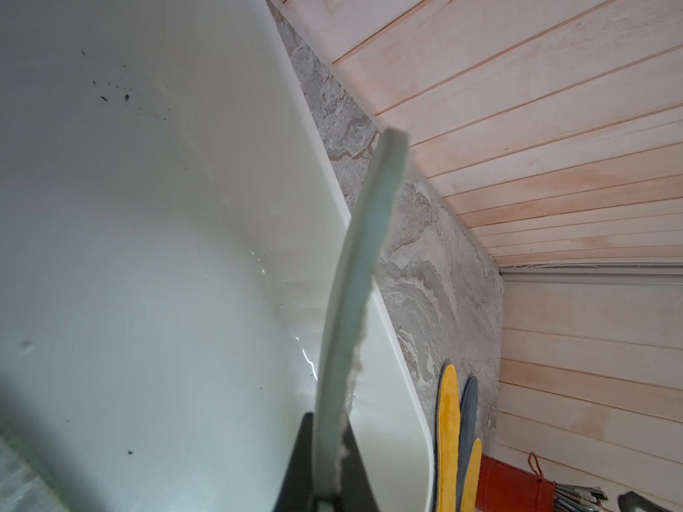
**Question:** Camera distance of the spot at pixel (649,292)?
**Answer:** 61.0cm.

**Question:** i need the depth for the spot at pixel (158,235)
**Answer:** 13.8cm.

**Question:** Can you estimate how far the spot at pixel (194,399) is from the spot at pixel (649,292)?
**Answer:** 84.5cm.

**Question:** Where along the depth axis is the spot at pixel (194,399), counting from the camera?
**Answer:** 14.8cm.

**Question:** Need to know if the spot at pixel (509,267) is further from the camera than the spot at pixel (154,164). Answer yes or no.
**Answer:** Yes.

